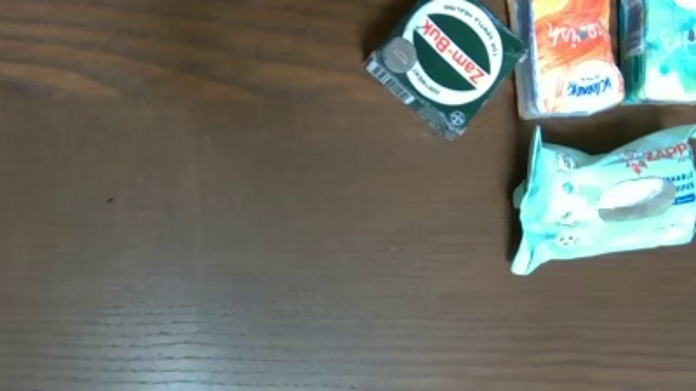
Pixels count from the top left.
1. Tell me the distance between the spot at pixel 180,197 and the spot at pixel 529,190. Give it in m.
0.187 m
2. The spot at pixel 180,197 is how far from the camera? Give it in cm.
30.0 cm
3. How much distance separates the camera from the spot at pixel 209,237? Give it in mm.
303 mm
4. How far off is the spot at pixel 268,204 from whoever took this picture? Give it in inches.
12.2 in
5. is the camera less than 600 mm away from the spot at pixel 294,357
yes
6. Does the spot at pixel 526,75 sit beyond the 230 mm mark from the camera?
yes
